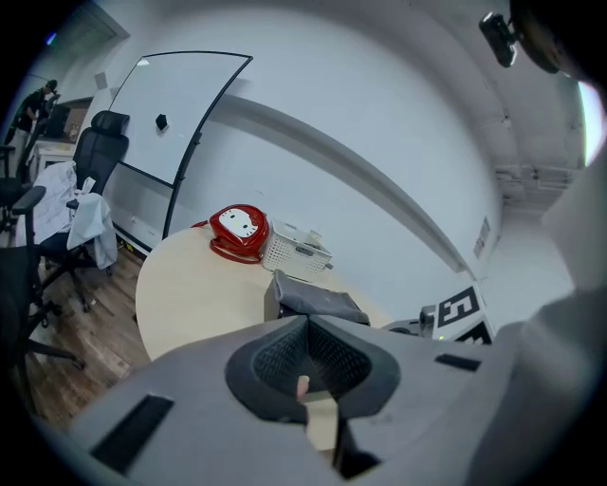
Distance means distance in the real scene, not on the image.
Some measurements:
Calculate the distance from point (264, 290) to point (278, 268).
About 13.1cm.
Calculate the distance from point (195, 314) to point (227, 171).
About 93.3cm.
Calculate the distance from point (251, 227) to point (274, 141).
About 70.2cm.
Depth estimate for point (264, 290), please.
About 38.4cm.
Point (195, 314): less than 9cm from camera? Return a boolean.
False
